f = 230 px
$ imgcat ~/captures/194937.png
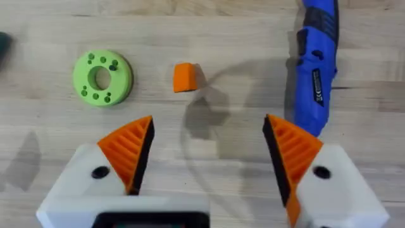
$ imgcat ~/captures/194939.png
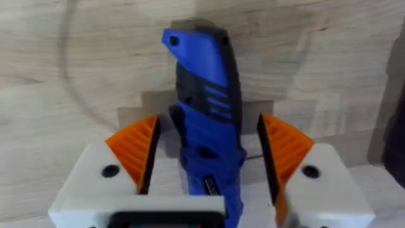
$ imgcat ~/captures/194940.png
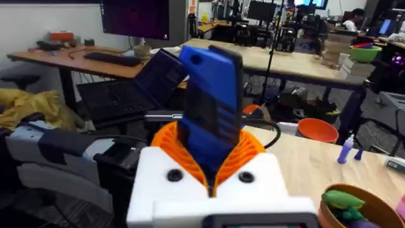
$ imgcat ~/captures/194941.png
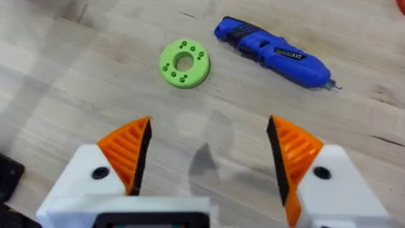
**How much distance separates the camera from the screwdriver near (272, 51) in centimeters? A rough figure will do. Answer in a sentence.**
Seen from the camera, the screwdriver near (272, 51) lies at a depth of 37 cm.

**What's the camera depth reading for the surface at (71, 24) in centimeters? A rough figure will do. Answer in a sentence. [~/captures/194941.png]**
The camera sees the surface at (71, 24) at a depth of 48 cm.

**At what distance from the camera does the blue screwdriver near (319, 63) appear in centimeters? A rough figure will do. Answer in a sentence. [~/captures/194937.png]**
The distance from the camera to the blue screwdriver near (319, 63) is 31 cm.

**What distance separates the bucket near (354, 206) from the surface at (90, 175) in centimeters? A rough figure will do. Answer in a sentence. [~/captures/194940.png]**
As the crow flies, the bucket near (354, 206) to the surface at (90, 175) is 49 cm.

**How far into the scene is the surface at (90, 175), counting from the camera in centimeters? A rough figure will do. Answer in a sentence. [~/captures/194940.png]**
The distance between the lens and the surface at (90, 175) is 36 cm.

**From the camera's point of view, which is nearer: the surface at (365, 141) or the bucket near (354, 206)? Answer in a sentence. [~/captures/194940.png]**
The nearer to the camera, of the surface at (365, 141) and the bucket near (354, 206), is the bucket near (354, 206).

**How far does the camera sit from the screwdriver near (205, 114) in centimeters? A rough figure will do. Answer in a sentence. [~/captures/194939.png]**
The screwdriver near (205, 114) appears at a camera distance of 17 cm.

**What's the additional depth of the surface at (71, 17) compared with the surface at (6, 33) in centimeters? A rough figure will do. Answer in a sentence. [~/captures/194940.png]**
Behind the surface at (6, 33), at a greater camera distance, sits the surface at (71, 17), by 43 cm.

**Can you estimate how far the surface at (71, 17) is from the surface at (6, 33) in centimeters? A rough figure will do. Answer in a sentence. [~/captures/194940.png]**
The straight-line distance between the surface at (6, 33) and the surface at (71, 17) is 56 cm.

